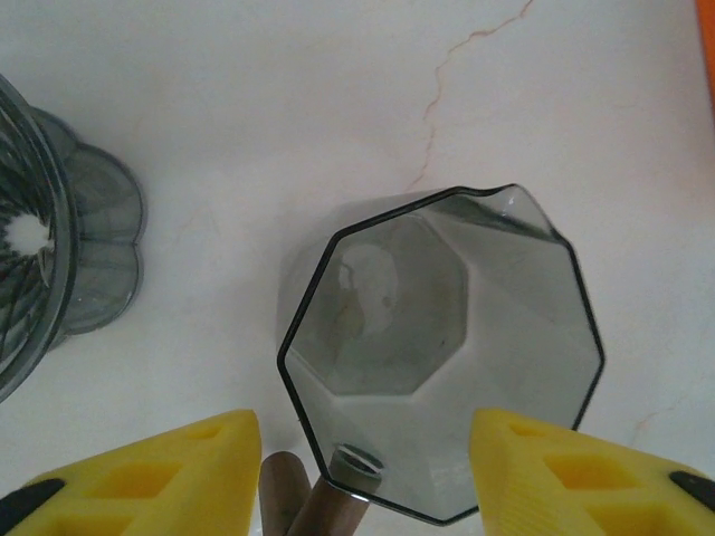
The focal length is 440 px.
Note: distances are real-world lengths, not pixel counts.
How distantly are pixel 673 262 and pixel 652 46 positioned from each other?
108mm

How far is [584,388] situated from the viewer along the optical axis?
0.371 feet

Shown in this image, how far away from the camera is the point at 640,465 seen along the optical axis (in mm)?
66

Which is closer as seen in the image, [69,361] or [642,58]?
[69,361]

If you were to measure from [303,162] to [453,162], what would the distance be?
0.068 m

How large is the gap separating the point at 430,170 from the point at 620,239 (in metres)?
0.104

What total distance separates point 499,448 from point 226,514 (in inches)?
1.88

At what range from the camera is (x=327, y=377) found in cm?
19.9

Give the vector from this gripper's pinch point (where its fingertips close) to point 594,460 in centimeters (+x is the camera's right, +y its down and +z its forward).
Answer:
(3.7, -0.4, -2.3)

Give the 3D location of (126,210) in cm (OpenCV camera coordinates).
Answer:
(-9.1, -2.2, 17.2)

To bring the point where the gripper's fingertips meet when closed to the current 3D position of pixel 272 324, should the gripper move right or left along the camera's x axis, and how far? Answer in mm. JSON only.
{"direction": "left", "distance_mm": 40}

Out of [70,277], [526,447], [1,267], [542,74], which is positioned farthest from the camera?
[542,74]

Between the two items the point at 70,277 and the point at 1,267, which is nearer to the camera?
the point at 70,277

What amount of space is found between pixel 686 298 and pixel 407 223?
0.507 feet

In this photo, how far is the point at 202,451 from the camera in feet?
0.237

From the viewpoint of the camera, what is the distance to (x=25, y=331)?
165mm

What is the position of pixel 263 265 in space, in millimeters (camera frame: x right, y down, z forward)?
(-41, -1, 192)

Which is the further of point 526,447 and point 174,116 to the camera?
point 174,116

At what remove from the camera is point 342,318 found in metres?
0.198

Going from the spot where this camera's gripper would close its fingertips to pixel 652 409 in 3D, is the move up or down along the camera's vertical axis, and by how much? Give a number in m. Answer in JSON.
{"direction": "down", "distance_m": 0.039}

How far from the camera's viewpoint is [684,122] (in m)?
0.219

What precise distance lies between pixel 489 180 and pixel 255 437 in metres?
0.160

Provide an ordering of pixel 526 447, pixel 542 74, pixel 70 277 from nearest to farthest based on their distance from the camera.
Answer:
pixel 526 447 < pixel 70 277 < pixel 542 74

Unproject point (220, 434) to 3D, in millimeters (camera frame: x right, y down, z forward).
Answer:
(-25, 30, 78)

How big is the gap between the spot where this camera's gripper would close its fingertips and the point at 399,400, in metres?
0.116

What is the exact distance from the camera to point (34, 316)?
0.539 feet

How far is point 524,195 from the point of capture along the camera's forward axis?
8.17 inches
